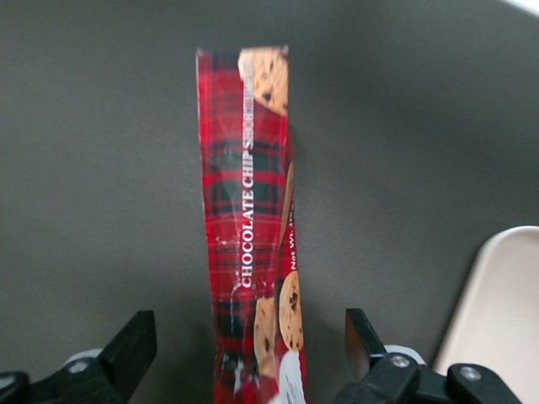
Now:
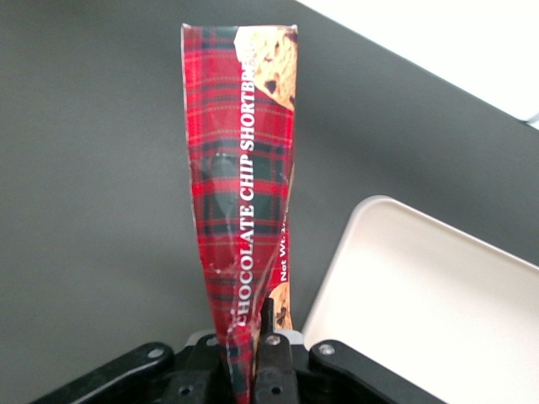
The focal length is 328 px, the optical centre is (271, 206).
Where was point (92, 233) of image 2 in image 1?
[70, 262]
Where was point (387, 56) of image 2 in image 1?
[516, 17]
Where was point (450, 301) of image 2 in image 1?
out of view
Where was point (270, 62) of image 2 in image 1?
moved
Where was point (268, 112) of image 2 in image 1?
moved
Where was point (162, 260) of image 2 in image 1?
[171, 310]
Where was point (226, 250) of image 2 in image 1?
moved
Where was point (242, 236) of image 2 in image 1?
moved
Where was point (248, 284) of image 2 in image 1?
moved
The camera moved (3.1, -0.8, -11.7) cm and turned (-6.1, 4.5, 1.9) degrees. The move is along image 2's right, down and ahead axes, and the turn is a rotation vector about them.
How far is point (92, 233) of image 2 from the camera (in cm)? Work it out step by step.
In image 1: (70, 262)
Lens distortion: small
With the camera's turn undone = (70, 262) rotated by (6.1, -4.5, -1.9) degrees = (37, 236)
Disparity in x = 37 − 92 = -55 px
Pixels from centre = 37 − 271 = -234 px
Depth = (focal length × move right − pixels from centre × move ahead) ÷ disparity = (328 × 3.1 − (-234) × (-11.7)) ÷ (-55) = (1016.8 − 2737.8) ÷ (-55) = -1721 ÷ (-55) = 31.3 cm
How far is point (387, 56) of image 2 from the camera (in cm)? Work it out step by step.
In image 1: (516, 17)
Lens distortion: small
With the camera's turn undone = (516, 17) rotated by (6.1, -4.5, -1.9) degrees = (486, -28)
Disparity in x = 486 − 387 = 99 px
Pixels from centre = 486 − 271 = 215 px
Depth = (focal length × move right − pixels from centre × move ahead) ÷ disparity = (328 × 3.1 − 215 × (-11.7)) ÷ 99 = (1016.8 − (-2515.5)) ÷ 99 = 3532.3 ÷ 99 = 35.7 cm
